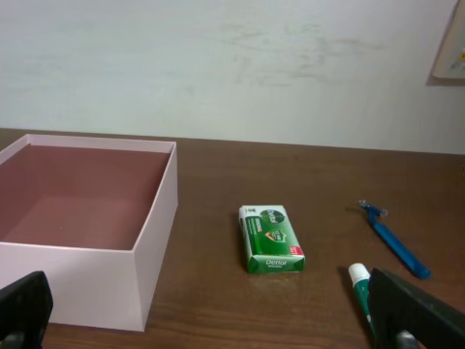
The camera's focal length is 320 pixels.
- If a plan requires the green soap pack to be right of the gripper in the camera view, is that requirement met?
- yes
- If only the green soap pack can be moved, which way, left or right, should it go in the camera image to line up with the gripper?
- left
